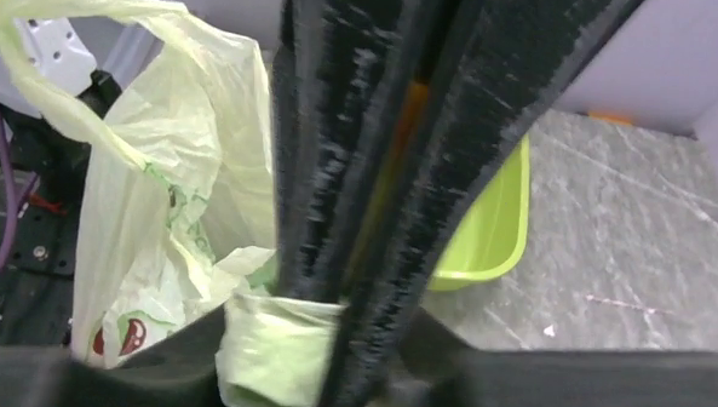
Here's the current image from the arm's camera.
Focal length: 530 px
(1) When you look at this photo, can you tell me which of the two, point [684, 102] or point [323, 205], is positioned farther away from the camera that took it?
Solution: point [684, 102]
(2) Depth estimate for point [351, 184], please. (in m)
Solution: 0.063
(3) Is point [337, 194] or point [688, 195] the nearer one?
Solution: point [337, 194]
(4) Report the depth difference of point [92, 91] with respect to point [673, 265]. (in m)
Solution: -0.195
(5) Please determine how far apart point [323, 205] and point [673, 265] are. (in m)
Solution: 0.660
